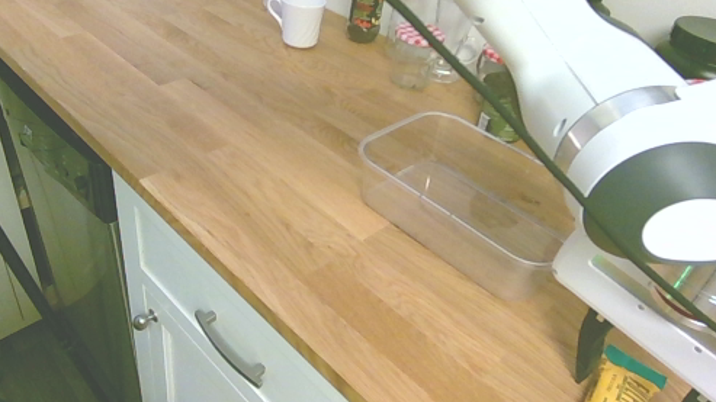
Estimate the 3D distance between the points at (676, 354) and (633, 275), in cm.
6.4
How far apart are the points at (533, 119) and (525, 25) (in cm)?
6.4
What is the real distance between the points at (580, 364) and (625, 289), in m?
0.110
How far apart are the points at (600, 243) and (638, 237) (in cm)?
2.2
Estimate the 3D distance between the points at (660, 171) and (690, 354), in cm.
20.8
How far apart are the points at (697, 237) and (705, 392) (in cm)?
18.7
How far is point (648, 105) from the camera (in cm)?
30.5
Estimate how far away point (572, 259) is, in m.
0.472
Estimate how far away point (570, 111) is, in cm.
34.1
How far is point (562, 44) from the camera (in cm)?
36.4
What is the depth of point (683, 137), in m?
0.283
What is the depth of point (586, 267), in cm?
46.3
